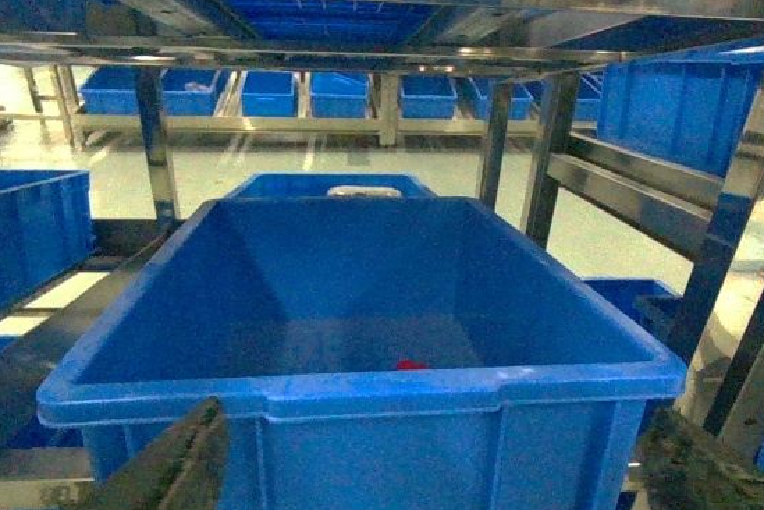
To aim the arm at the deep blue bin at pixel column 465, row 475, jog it 1.4 inches right and 7.1 inches down.
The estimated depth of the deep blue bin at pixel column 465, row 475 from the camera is 12.6 inches.
